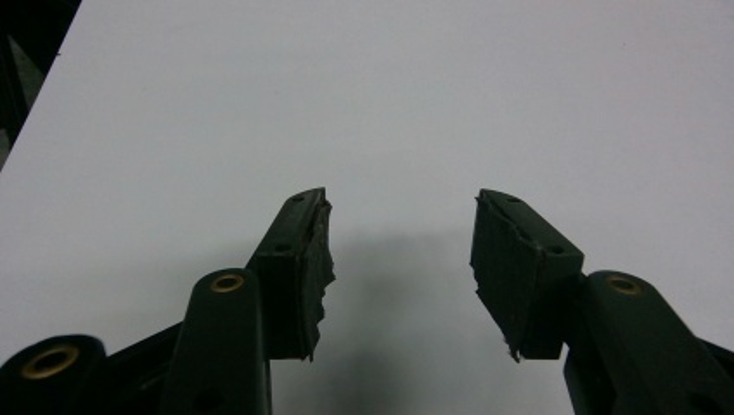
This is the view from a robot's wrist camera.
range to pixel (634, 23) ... 9.9 inches
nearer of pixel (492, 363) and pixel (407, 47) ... pixel (492, 363)
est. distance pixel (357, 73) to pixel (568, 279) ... 7.0 inches
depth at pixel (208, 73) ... 8.4 inches
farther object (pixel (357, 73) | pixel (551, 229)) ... pixel (357, 73)
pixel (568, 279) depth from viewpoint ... 2.9 inches
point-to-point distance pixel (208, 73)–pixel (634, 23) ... 11.0 inches
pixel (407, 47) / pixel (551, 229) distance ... 7.2 inches
